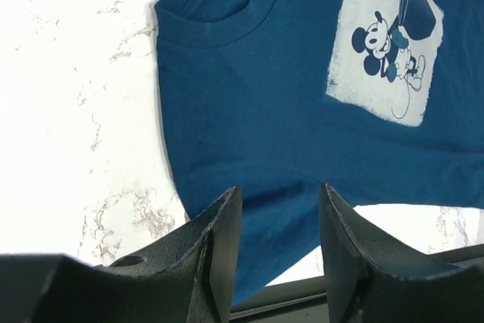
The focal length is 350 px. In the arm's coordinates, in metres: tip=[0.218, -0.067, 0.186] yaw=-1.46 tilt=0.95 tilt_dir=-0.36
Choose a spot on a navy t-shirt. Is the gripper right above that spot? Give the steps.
Navy t-shirt: at (319, 60)
Where the gripper would land: (170, 161)
Error right in the image: about 0.161 m
Error up in the image: about 0.101 m
Image right, in the arm's axes = (cos(yaw), sin(yaw)) = (cos(-1.46), sin(-1.46)) = (0.111, -0.994)
Image up, in the arm's axes = (-sin(yaw), cos(yaw)) = (0.994, 0.111)
Move = error right * image right + error up * image up = 0.161 * (0.111, -0.994) + 0.101 * (0.994, 0.111) = (0.118, -0.149) m
New position = tip + move = (0.218, -0.067) + (0.118, -0.149) = (0.336, -0.216) m
Length of the move = sqrt(0.118^2 + (-0.149)^2) = 0.190 m
Lined up (within 0.02 m)? 0.190 >= 0.02, so no
